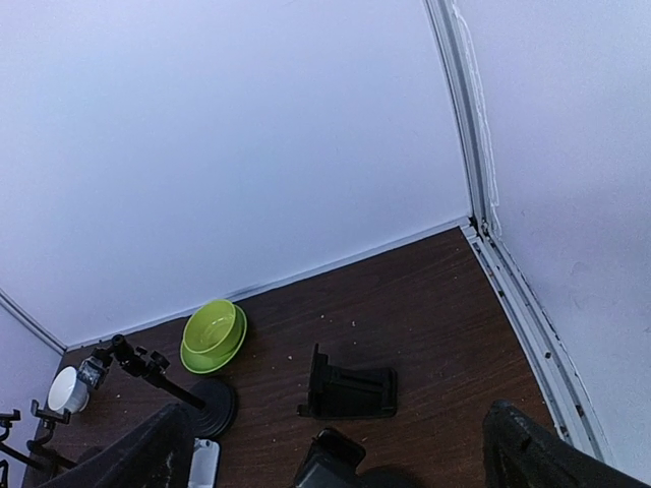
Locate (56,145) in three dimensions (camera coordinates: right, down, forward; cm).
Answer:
(-48.6, -17.0, 46.2)

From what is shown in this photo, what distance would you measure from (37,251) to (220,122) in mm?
559

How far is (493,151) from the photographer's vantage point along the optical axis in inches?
18.37

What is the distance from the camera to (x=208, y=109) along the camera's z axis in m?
0.464

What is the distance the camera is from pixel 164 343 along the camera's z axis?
651 millimetres

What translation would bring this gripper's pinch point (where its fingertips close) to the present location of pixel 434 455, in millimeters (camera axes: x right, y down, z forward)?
(119, 193, 242)

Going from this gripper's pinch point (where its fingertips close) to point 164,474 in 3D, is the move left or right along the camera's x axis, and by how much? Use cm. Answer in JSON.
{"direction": "left", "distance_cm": 4.9}

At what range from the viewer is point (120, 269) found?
0.637 metres

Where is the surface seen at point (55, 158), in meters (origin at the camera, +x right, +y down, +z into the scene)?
(-0.498, -0.151, 0.474)

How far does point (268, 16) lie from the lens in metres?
0.391

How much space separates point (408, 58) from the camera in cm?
43.6

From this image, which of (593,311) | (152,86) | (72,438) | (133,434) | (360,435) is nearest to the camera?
(133,434)

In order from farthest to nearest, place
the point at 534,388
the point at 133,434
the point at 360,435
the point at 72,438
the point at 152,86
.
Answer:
the point at 72,438, the point at 152,86, the point at 360,435, the point at 534,388, the point at 133,434

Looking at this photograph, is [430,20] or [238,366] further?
[238,366]

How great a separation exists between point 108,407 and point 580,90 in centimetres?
90.0

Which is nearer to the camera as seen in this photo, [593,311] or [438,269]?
[593,311]

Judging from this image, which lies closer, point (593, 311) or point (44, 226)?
point (593, 311)

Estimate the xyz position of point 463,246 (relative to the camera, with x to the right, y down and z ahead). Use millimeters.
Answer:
(222, 8, 550)

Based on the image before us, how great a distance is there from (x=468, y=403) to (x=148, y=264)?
619 mm

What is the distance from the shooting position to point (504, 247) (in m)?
0.555

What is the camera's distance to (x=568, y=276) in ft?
1.127

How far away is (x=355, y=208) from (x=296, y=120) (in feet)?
0.600

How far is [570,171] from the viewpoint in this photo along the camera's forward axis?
28.0 centimetres

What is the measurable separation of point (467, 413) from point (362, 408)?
0.133 m

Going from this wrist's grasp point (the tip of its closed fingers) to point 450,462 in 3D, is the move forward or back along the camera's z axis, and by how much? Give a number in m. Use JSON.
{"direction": "forward", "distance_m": 0.230}

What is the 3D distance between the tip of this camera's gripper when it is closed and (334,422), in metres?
0.371

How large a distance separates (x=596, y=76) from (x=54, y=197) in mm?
816
